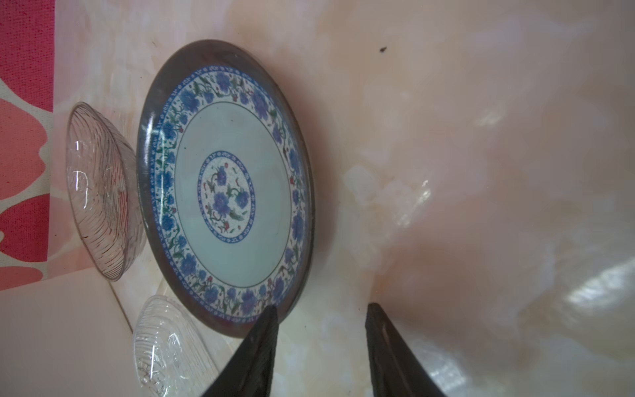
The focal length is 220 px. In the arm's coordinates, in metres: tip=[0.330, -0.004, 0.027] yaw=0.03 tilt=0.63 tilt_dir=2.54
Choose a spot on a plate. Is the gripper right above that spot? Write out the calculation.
Plate: pixel (226, 185)
Going straight down, the gripper lands at: (335, 301)
Offset right in the image ≈ -0.071 m
Offset up in the image ≈ 0.050 m
Image right, in the arm's axes = (cos(yaw), sin(yaw)) = (cos(0.03), sin(0.03)) = (1.000, 0.030)
Image up, in the arm's axes = (-sin(yaw), cos(yaw)) = (-0.030, 1.000)
Move = offset right × image right + offset up × image up = -0.071 × (1.000, 0.030) + 0.050 × (-0.030, 1.000) = (-0.072, 0.048) m
New position = tip + move = (0.330, -0.004) + (-0.072, 0.048) = (0.258, 0.044) m
Length of the move = √((-0.072)² + 0.048²) = 0.087 m
Lined up (within 0.02 m)? 0.087 ≥ 0.02, so no
